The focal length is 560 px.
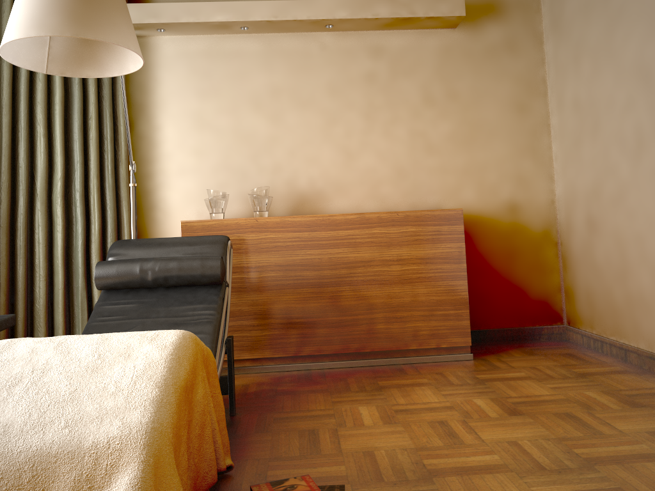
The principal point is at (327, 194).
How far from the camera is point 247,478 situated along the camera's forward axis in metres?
1.83

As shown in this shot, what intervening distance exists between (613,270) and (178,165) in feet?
9.00

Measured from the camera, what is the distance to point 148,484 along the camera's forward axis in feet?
3.80

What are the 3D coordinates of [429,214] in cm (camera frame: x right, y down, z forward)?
(61, 12, 338)

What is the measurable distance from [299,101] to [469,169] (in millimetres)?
1249

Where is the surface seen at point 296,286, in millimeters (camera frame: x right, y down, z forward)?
(-181, 534, 3300)

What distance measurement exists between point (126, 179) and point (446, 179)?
2080 mm

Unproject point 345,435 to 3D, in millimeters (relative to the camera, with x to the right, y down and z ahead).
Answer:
(70, 928, 2181)

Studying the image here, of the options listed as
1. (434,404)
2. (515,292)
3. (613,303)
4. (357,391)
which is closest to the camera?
(434,404)

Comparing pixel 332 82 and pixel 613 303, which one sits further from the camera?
pixel 332 82

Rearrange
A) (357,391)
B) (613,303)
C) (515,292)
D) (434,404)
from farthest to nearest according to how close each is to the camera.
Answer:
1. (515,292)
2. (613,303)
3. (357,391)
4. (434,404)

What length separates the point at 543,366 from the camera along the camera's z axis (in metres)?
3.12

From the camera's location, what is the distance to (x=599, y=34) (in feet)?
10.7

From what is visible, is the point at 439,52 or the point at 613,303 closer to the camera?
the point at 613,303

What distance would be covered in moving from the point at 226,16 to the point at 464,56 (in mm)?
1632

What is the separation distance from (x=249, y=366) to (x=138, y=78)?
6.59 feet

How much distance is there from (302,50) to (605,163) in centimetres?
204

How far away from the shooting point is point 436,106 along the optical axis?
3.88 m

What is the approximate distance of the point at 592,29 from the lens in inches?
131

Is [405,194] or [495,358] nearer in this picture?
[495,358]

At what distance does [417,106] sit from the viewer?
388cm

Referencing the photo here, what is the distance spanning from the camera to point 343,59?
3.87 meters

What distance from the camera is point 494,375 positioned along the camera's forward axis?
296cm
